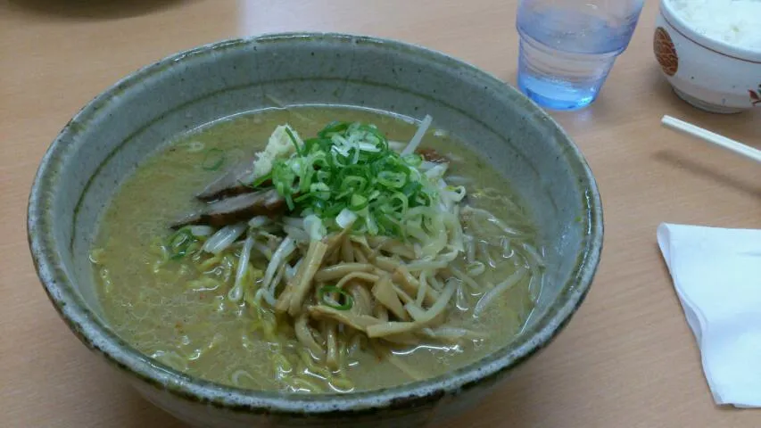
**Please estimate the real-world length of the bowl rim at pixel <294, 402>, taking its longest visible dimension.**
210 millimeters

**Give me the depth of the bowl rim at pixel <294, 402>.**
360 millimeters

